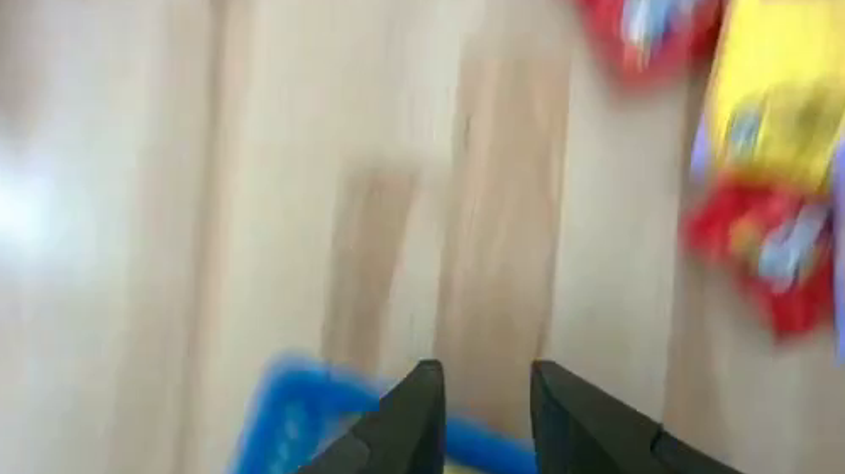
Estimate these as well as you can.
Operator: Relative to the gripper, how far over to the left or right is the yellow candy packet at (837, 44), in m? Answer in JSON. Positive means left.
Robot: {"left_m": -0.12}
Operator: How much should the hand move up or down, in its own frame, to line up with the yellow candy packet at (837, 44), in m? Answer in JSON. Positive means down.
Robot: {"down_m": -0.07}
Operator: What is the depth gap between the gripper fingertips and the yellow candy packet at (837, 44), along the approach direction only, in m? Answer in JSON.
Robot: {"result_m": 0.10}
